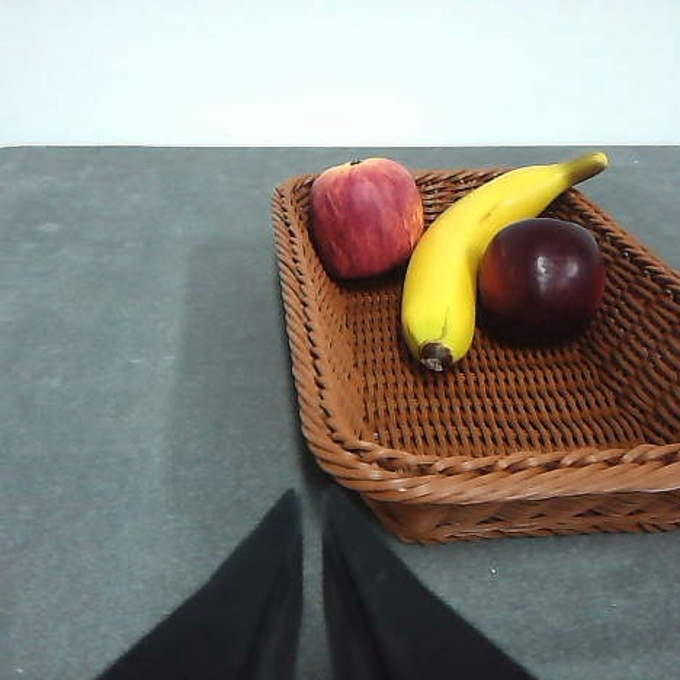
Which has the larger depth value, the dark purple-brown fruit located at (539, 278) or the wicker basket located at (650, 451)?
the dark purple-brown fruit
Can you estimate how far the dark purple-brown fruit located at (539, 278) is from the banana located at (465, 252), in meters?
0.052 m
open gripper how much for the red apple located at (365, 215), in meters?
0.068 m
